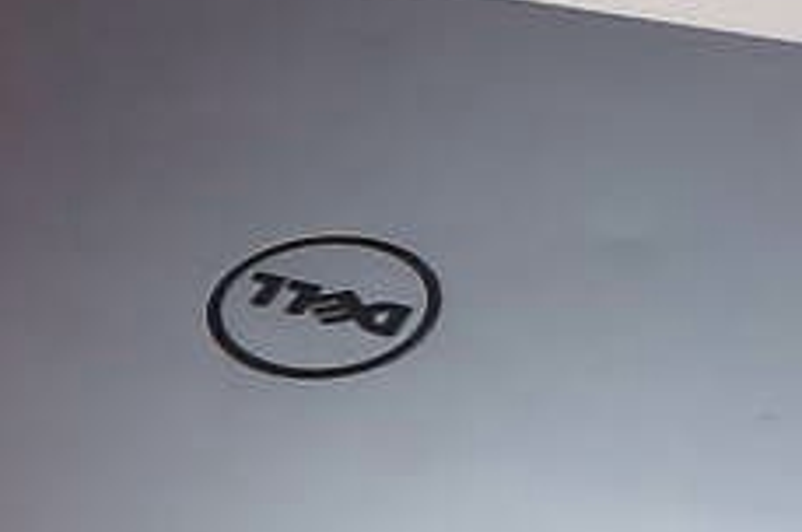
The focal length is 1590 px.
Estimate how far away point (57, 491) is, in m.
0.24
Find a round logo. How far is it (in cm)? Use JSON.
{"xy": [313, 309], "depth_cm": 27.1}
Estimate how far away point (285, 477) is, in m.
0.24
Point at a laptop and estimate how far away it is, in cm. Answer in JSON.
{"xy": [754, 495], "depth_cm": 23.4}
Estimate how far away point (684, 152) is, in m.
0.30
